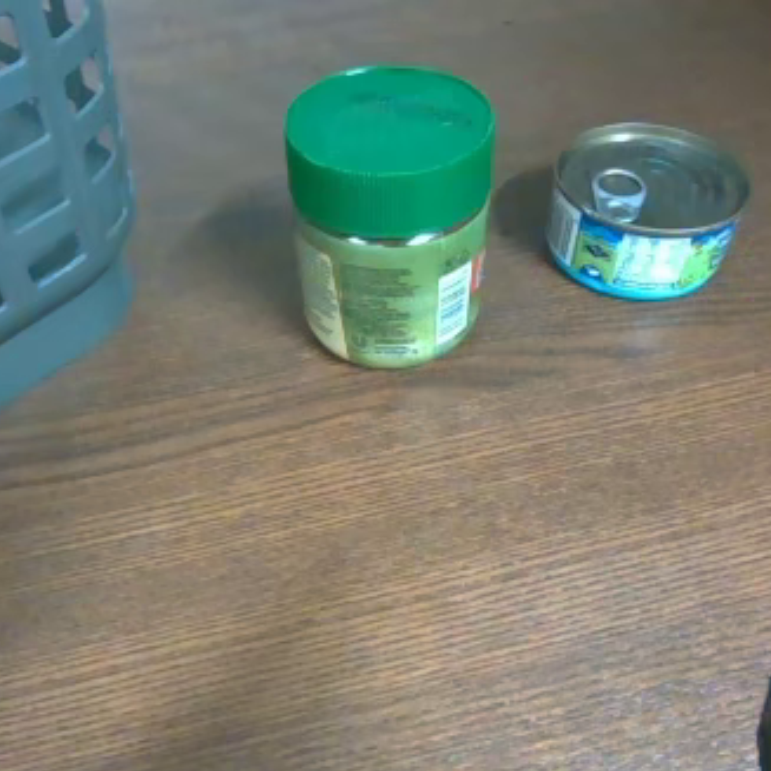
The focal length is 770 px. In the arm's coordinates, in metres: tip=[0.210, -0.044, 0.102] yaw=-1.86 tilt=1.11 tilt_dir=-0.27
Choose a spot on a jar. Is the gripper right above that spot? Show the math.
Jar: at (383, 218)
Going straight down, the gripper lands: below the image
Offset right in the image ≈ 0.000 m
Offset up in the image ≈ 0.160 m
Image right, in the arm's axes = (cos(yaw), sin(yaw)) = (cos(-1.86), sin(-1.86)) = (-0.285, -0.958)
Image up, in the arm's axes = (-sin(yaw), cos(yaw)) = (0.958, -0.285)
Move = offset right · image right + offset up · image up = 0.000 · (-0.285, -0.958) + 0.160 · (0.958, -0.285) = (0.153, -0.046) m
Goal = tip + move = (0.210, -0.044) + (0.153, -0.046) = (0.363, -0.090) m
Distance to move = √(0.153² + (-0.046)²) = 0.160 m
Lined up (within 0.02 m)? 0.160 ≥ 0.02, so no
